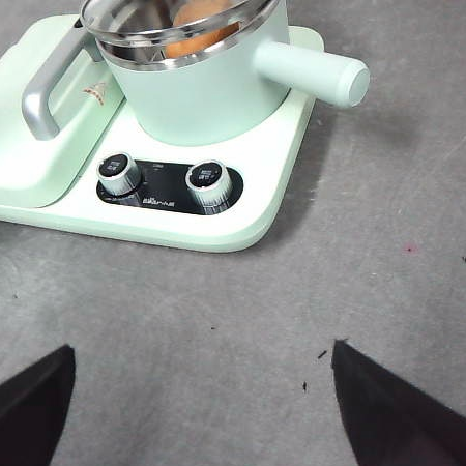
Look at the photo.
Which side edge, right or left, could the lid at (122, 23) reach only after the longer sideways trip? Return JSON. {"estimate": "right"}
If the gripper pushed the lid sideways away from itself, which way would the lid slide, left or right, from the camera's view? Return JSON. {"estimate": "left"}
